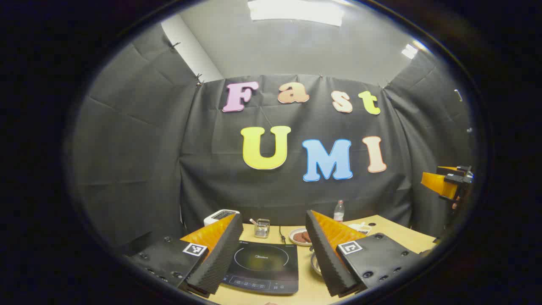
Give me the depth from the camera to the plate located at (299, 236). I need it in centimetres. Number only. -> 63.3
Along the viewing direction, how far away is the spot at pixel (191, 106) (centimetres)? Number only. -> 103.3
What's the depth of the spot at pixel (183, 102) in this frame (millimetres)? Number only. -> 937
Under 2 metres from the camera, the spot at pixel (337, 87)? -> Yes.
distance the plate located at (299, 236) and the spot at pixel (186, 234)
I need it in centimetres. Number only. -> 88.8
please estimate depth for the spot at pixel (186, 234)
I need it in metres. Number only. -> 0.756
